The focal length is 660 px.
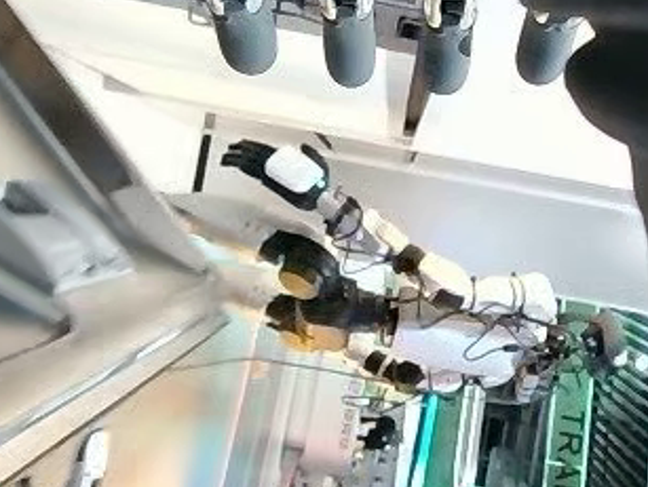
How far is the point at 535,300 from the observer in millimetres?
1083

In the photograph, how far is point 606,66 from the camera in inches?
2.77

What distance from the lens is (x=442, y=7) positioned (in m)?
0.16

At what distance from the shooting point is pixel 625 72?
0.07m

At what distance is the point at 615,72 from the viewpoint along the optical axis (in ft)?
0.23

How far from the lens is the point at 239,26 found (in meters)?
0.16

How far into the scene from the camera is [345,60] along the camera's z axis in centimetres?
19.9

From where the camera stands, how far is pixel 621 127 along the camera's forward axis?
2.84 inches
